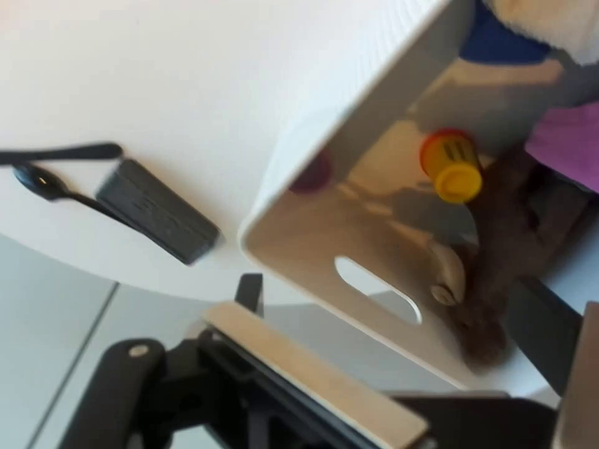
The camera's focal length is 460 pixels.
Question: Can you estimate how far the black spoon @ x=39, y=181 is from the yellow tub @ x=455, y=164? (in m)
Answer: 0.420m

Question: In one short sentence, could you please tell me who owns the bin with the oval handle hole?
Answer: I can't tell from the photo who owns it.

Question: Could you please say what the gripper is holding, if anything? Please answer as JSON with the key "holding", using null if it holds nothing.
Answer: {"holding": null}

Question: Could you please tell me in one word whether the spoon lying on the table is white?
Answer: Black

